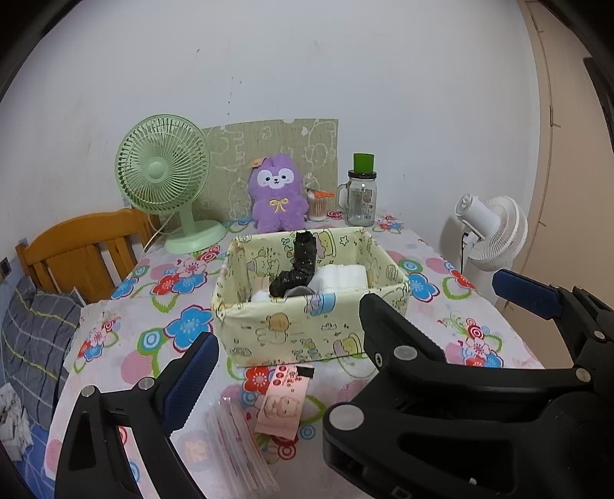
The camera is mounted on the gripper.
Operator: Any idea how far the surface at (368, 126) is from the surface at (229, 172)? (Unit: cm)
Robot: Roughly 42.1 cm.
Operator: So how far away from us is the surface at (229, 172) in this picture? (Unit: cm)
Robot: Roughly 59.5 cm.
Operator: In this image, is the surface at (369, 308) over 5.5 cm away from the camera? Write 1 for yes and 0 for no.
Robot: 1
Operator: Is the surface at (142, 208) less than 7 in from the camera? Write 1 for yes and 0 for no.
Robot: 0
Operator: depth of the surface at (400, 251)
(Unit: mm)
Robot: Roughly 478 mm.
